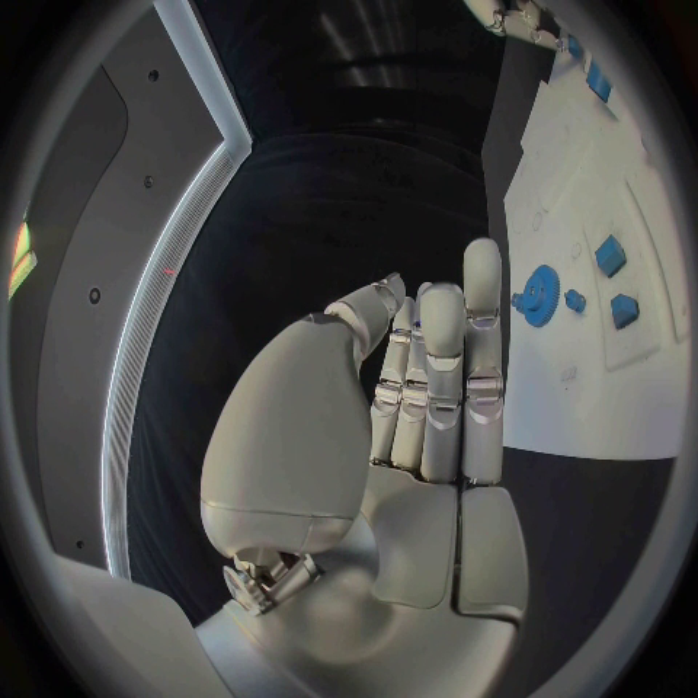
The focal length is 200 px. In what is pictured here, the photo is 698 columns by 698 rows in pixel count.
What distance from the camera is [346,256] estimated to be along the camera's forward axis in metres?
0.768

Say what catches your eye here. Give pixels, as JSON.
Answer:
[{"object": "blue gear", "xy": [538, 298]}]

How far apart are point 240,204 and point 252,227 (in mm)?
279

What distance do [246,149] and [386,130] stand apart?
1163 mm

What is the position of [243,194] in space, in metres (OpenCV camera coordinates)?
(-0.725, -0.838, 1.050)

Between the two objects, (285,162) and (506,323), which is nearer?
(506,323)

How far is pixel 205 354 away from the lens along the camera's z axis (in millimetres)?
837

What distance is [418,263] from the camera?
27.38 inches

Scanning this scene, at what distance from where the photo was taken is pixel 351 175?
852 mm

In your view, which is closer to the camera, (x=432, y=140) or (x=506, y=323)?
(x=506, y=323)

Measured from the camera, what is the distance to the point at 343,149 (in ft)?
2.960

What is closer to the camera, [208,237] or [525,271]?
[525,271]

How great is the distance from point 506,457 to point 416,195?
86.0 cm

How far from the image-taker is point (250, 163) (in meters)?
1.133

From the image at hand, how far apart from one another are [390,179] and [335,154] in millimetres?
382

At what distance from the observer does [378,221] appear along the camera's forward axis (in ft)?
2.516

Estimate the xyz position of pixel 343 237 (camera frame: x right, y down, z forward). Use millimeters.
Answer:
(-35, -383, 790)

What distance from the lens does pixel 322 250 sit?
0.801 metres
